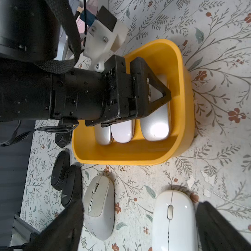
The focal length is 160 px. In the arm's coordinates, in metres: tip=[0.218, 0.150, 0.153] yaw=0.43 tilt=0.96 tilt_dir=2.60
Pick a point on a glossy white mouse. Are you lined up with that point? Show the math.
Glossy white mouse: at (175, 225)
Spot straight below the gripper: (213, 188)
Offset right in the picture ≈ -0.045 m
Offset up in the picture ≈ -0.042 m
Picture right, in the arm's axes = (cos(yaw), sin(yaw)) = (cos(0.43), sin(0.43)) = (0.909, 0.417)
Picture up, in the arm's axes = (-sin(yaw), cos(yaw)) = (-0.417, 0.909)
Move = offset right * picture right + offset up * picture up = -0.045 * (0.909, 0.417) + (-0.042) * (-0.417, 0.909) = (-0.023, -0.057) m
Goal = tip + move = (0.218, 0.150) + (-0.023, -0.057) = (0.195, 0.093) m
Distance to move = sqrt((-0.023)^2 + (-0.057)^2) = 0.061 m
Lined up (within 0.02 m)? 0.061 >= 0.02, so no
